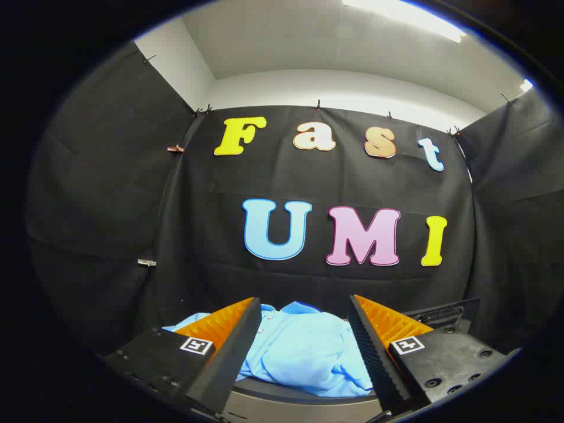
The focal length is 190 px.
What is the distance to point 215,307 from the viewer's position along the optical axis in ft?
2.77

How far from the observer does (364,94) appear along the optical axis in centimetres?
112.6

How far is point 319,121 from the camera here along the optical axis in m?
1.06

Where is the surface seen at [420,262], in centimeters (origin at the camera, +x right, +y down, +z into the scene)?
(72.0, 30.4, 78.4)

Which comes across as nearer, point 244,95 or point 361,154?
point 361,154

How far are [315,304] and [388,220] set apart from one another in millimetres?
607

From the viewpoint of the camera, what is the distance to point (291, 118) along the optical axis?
1.08 metres

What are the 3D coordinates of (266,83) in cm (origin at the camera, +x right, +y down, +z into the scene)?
(-17.4, -120.5, 123.6)

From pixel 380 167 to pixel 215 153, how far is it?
0.95 meters

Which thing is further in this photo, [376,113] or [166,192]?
[376,113]

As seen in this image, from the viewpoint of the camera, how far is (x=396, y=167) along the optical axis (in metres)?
0.94

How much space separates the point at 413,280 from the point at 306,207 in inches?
28.30

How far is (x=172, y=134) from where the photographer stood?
98.4 centimetres

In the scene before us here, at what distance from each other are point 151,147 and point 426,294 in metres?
1.79

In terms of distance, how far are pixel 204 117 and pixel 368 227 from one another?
4.443 feet

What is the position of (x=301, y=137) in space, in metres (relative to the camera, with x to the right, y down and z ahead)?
(0.098, -0.495, 1.036)

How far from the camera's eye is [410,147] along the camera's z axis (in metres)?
0.97

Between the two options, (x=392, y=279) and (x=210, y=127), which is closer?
(x=392, y=279)

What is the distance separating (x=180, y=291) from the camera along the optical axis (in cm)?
86.7

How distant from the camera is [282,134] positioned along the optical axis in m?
1.05

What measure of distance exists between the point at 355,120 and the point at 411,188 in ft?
2.01
